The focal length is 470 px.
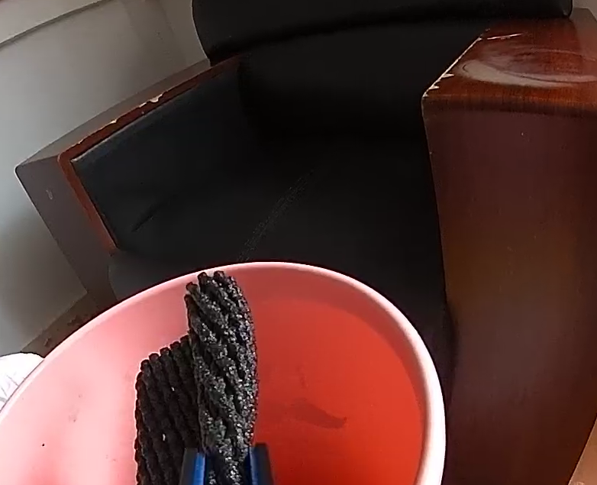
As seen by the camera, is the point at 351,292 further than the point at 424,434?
Yes

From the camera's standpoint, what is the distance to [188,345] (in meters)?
0.143

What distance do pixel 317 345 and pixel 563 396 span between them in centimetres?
31.6

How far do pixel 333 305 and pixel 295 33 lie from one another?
0.821 meters

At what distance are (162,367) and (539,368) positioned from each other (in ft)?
1.299

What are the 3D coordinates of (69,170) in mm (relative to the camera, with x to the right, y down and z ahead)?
(-343, -123, 660)

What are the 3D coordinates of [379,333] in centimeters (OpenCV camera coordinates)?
(3.6, 3.9, 20.4)

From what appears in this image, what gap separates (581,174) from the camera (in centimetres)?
29.2

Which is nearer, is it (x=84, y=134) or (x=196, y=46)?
(x=84, y=134)

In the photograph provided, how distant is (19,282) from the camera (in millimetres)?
1083

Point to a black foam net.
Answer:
(213, 401)

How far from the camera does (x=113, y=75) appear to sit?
1259 mm

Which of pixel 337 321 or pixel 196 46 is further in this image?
pixel 196 46

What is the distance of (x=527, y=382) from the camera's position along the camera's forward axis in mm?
426

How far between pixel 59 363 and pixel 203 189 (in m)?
0.614

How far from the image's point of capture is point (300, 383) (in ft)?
0.934

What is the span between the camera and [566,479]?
468 millimetres

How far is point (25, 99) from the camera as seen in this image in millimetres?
1049
